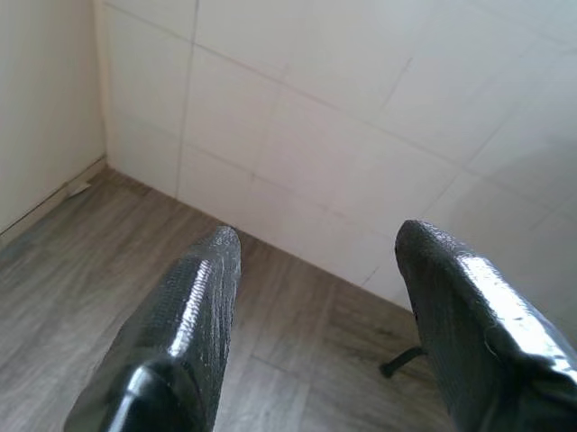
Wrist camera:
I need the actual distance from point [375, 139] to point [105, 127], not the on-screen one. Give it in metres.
~0.67 m.

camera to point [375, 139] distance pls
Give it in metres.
~0.72 m.

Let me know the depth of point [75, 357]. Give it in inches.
~27 in.

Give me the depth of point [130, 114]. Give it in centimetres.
~87 cm.

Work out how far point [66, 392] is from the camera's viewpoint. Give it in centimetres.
~64 cm.

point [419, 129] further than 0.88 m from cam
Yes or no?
No.

